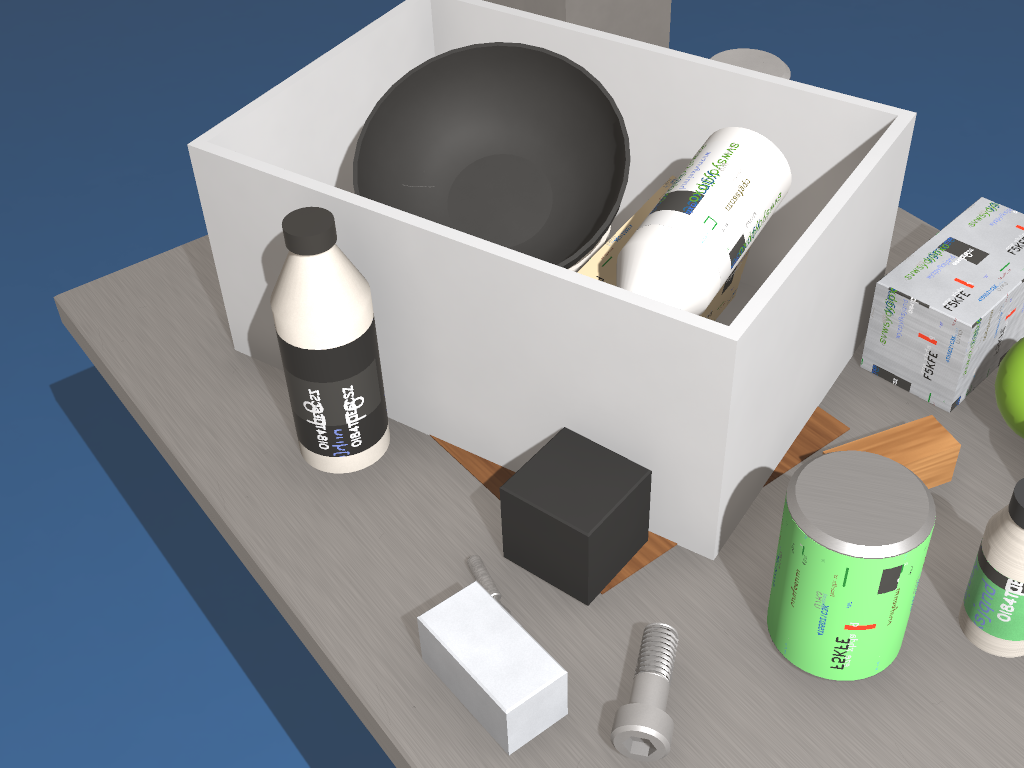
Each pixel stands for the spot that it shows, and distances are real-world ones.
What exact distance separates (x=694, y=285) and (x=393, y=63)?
0.327 metres

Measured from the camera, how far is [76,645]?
1.515m

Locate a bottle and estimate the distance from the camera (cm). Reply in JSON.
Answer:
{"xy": [329, 348], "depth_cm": 76.0}

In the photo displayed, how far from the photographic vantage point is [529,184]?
89.5 cm

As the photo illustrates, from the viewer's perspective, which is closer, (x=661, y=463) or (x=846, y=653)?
(x=846, y=653)

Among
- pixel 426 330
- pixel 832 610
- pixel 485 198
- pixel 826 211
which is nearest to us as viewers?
pixel 832 610

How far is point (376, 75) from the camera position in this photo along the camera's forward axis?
3.091 ft

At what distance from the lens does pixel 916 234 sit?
1.003 meters

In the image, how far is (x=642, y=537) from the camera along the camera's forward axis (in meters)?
0.767

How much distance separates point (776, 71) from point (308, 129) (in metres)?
0.347

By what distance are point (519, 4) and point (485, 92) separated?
1.620 m

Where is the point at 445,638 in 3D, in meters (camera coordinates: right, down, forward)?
(-0.035, 0.134, 0.680)

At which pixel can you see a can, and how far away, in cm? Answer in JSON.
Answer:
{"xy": [848, 563], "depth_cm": 63.2}

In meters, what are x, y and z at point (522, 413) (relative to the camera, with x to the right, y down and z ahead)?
(0.006, 0.018, 0.784)

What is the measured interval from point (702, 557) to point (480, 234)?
0.897ft

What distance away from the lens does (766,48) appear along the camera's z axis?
254.7cm

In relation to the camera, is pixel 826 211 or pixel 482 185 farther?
pixel 482 185

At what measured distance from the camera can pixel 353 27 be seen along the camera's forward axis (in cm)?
267.5

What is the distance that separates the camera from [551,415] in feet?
2.526
